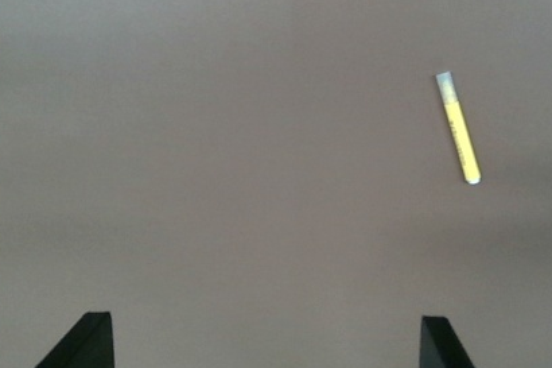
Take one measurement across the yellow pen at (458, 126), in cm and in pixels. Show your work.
Real size ≈ 13.4 cm
Endpoints: (443, 74), (475, 184)
Size in pixels = √((475 - 443)² + (184 - 74)²) = 115 px
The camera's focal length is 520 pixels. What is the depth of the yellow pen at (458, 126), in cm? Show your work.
Distance from the camera = focal length · real size / size in pixels = 520 · 13.4 / 115 = 60.6 cm
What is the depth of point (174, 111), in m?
0.62
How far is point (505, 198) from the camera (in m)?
0.61
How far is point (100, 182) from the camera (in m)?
0.64
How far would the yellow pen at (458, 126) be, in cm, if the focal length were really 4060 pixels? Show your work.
Distance from the camera = focal length · real size / size in pixels = 4060 · 13.4 / 115 = 473.1 cm
